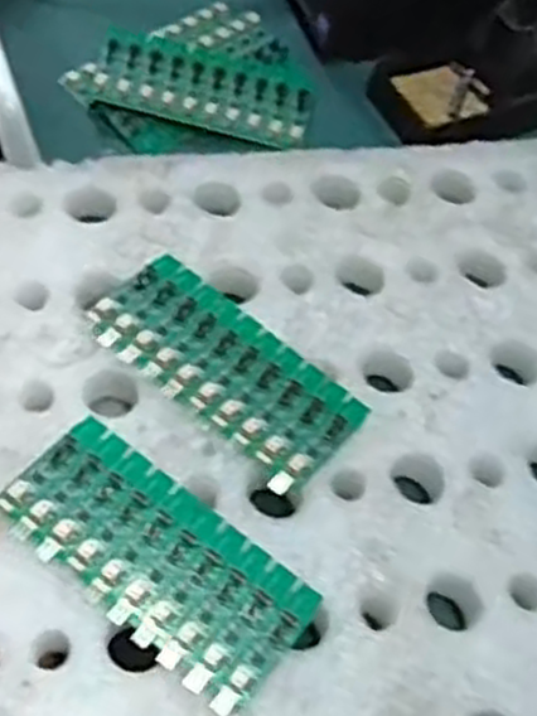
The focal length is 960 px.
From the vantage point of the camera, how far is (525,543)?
1.482 feet

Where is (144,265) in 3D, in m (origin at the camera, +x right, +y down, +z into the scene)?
(-0.066, -0.049, 0.508)

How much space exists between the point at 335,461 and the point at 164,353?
0.10m

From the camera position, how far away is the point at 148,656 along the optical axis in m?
0.40

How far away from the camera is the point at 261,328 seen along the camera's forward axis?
1.626ft

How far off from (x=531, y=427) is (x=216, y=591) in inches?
7.25

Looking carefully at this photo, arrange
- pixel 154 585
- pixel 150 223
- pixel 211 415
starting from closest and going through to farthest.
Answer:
pixel 154 585, pixel 211 415, pixel 150 223

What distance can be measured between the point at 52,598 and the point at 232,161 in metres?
0.28

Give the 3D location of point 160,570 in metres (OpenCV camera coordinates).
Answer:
(-0.047, 0.092, 0.414)

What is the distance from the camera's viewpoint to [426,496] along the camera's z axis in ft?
1.55

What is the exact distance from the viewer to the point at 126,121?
606 mm

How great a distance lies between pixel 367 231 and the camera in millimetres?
546

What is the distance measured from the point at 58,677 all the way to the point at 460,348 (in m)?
0.26

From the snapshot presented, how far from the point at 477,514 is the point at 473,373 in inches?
3.10

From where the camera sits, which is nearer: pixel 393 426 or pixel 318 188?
pixel 393 426

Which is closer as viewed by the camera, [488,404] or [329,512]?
[329,512]

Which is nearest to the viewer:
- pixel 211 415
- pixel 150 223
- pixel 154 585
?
pixel 154 585

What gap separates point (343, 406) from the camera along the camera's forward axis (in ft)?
1.55

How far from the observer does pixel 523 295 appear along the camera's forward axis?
1.758ft

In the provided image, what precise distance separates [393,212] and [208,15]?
22.9cm

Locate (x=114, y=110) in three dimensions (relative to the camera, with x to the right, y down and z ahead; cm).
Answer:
(-9.7, -15.6, 60.5)

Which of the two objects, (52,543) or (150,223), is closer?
(52,543)

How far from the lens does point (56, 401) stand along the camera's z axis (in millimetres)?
460
